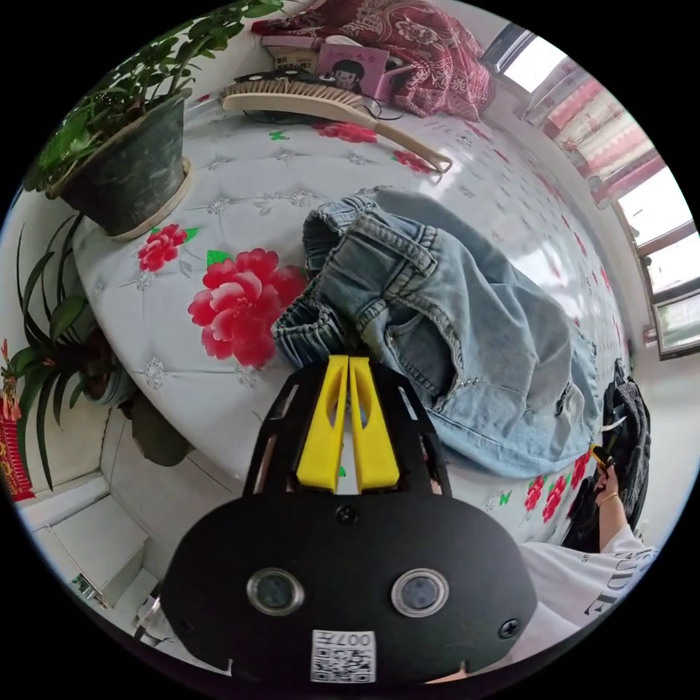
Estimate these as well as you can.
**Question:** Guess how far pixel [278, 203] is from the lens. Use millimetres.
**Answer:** Approximately 205 millimetres.

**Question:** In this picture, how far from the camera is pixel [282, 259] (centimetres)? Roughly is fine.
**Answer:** Approximately 20 centimetres.

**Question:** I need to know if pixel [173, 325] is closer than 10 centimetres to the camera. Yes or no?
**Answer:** No.

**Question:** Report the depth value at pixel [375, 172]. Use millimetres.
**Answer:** Approximately 244 millimetres.

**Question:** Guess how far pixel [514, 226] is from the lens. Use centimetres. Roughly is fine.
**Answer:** Approximately 32 centimetres.

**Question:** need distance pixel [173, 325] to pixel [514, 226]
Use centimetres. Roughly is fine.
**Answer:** Approximately 63 centimetres.

